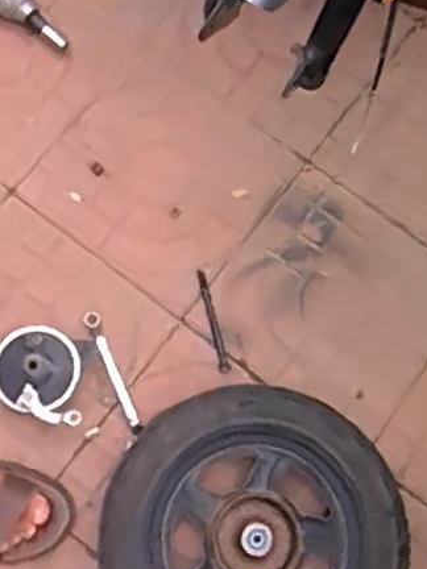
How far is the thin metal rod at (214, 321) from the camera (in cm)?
115.9
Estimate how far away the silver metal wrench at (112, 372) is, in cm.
112.0
